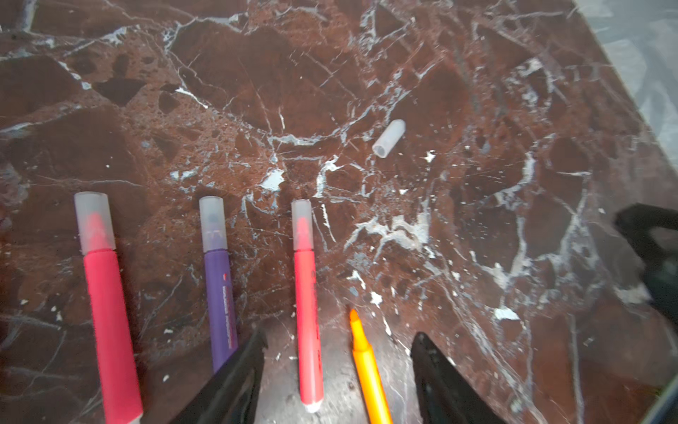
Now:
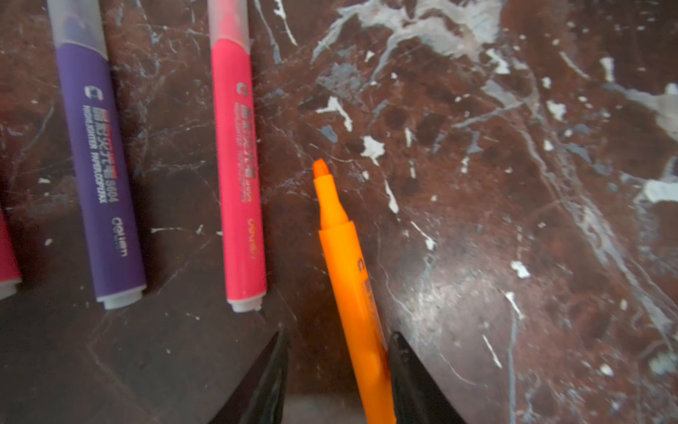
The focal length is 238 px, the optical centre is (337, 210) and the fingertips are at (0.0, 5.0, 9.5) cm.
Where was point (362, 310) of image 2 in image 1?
[381, 401]
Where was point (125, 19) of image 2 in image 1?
[236, 224]
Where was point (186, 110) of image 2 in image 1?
[272, 279]
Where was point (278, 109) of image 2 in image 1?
[326, 277]
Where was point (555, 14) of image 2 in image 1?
[450, 230]
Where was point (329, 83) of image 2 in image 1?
[353, 262]
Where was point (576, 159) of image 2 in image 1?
[467, 300]
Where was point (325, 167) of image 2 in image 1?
[356, 315]
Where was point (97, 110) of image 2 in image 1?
[227, 287]
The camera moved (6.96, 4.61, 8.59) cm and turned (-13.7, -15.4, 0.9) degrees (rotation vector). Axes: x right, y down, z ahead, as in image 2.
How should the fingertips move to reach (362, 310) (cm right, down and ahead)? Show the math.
Same point in image 1: (381, 401)
Lens distortion: small
With the camera's turn undone = (381, 401) rotated by (13.7, 15.4, -0.9) degrees = (443, 331)
Disparity in x = 443 - 362 = 81 px
Pixels from centre = 443 - 337 = 106 px
Depth = (focal length × move right - pixels from centre × move ahead) / disparity = (238 × 6.96 - 106 × 8.59) / 81 = (1656.48 - 910.54) / 81 = 745.94 / 81 = 9.2 cm
Right of the camera ≈ 1.0 cm
Down from the camera ≈ 3.6 cm
From the fingertips = (right, down, depth) - fingertips = (1.0, 3.6, 9.2) - (0.0, 5.0, 9.5) = (1.0, -1.4, -0.3) cm
Is that point where the fingertips would close? maybe
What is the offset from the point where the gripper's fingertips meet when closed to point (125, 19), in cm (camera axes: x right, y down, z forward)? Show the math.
Same point in image 1: (236, 224)
Lens distortion: small
With the camera's turn undone = (236, 224) rotated by (13.7, 15.4, -0.9) degrees = (304, 168)
Disparity in x = 304 - 125 = 179 px
Pixels from centre = 304 - 337 = -33 px
Depth = (focal length × move right - pixels from centre × move ahead) / disparity = (238 × 6.96 - (-33) × 8.59) / 179 = (1656.48 - (-283.47)) / 179 = 1939.95 / 179 = 10.8 cm
Right of the camera ≈ -9.7 cm
Down from the camera ≈ -8.2 cm
From the fingertips = (right, down, depth) - fingertips = (-9.7, -8.2, 10.8) - (0.0, 5.0, 9.5) = (-9.7, -13.2, 1.3) cm
Is that point where the fingertips would close? no
